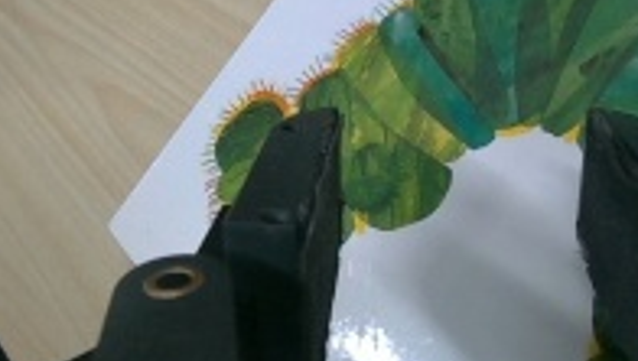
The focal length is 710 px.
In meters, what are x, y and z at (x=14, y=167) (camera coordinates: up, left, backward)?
(0.004, 0.090, -0.222)

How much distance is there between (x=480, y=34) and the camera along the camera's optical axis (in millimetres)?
132

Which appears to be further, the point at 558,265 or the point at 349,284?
the point at 349,284

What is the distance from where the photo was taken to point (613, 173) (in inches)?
3.12

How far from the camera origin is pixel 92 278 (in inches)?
7.33

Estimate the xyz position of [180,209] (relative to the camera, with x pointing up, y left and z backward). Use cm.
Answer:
(-0.6, 3.1, -16.6)

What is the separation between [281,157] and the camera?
0.088 m

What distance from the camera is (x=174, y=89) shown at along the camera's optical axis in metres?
0.194

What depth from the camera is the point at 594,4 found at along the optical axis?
0.120m

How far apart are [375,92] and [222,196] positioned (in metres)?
0.042

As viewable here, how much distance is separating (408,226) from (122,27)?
0.129m

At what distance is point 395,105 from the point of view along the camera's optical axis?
138 mm

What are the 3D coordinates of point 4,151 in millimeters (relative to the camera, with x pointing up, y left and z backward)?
(10, 95, -228)

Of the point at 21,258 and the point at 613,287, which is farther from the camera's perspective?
the point at 21,258

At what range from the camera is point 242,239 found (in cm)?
7.3

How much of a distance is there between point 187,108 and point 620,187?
0.131 metres

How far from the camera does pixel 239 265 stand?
74mm

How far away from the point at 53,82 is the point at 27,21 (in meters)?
0.038

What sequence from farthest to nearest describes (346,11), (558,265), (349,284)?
(346,11) > (349,284) > (558,265)

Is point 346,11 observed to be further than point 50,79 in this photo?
No

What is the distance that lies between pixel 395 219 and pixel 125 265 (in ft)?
0.263

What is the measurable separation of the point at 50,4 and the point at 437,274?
18.3 centimetres

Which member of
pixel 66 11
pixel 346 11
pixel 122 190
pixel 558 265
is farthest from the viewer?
pixel 66 11
